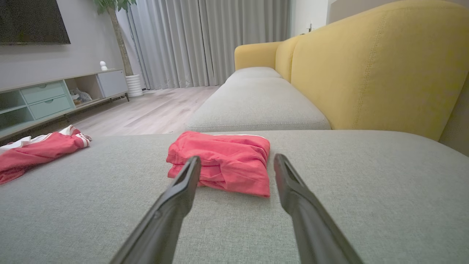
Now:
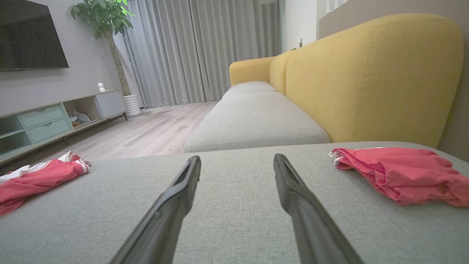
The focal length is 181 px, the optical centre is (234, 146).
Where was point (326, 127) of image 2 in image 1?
[328, 114]
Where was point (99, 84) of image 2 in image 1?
[101, 62]
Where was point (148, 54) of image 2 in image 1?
[152, 33]
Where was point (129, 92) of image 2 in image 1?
[131, 72]
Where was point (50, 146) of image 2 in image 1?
[52, 124]
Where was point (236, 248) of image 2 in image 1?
[228, 219]
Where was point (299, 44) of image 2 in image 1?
[308, 30]
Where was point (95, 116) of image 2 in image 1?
[97, 95]
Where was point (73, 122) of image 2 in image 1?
[75, 100]
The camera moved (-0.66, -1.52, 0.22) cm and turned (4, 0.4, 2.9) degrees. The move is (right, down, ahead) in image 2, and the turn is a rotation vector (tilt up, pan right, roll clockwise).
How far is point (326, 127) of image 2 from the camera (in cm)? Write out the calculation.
Same point in image 1: (328, 114)
Lens distortion: small
Corrected for the turn = (328, 114) rotated by (-4, -0.4, -2.9) degrees = (324, 122)
Shift in y = 122 - 127 = -5 px, too small to triangulate
Depth ≈ 71.1 cm
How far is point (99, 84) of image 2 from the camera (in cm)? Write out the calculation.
Same point in image 1: (101, 62)
Lens distortion: small
Corrected for the turn = (101, 62) rotated by (-4, -0.4, -2.9) degrees = (99, 83)
Shift in y = 83 - 84 = -1 px, too small to triangulate
Depth ≈ 264.6 cm
